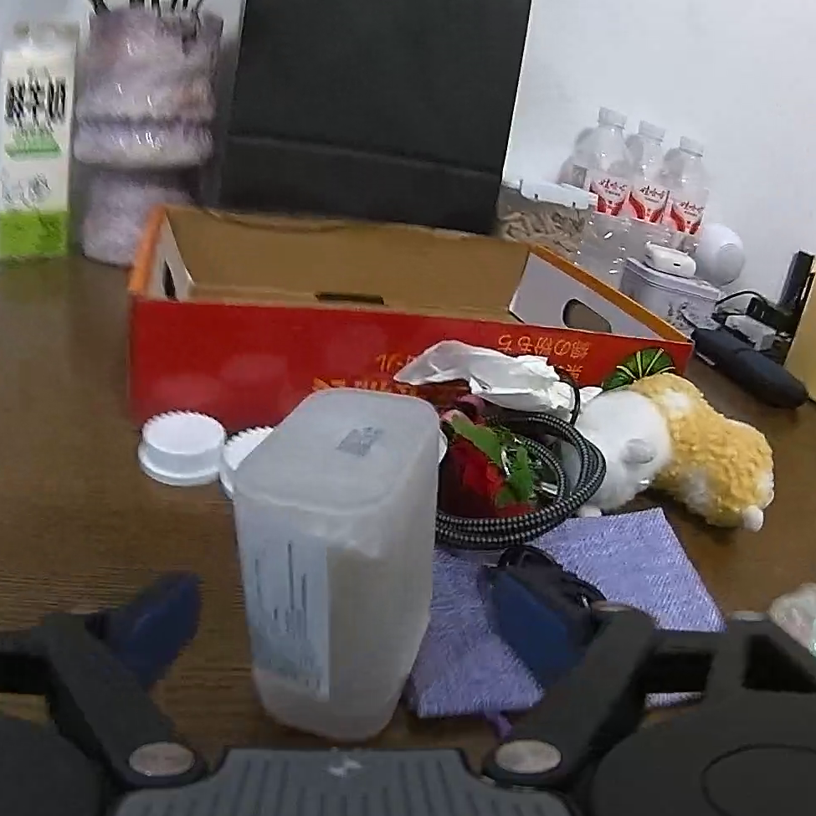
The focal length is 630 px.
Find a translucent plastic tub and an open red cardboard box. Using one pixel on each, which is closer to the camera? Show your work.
Translucent plastic tub: at (336, 558), depth ≈ 13.5 cm
Open red cardboard box: at (269, 357), depth ≈ 28.9 cm
Compare the depths: 13.5 < 28.9
Closer to the camera: translucent plastic tub
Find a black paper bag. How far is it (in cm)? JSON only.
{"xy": [378, 98], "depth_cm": 49.3}
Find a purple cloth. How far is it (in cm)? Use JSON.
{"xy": [629, 558], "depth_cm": 24.5}
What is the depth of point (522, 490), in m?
0.249
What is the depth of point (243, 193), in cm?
51.9
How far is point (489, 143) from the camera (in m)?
0.518
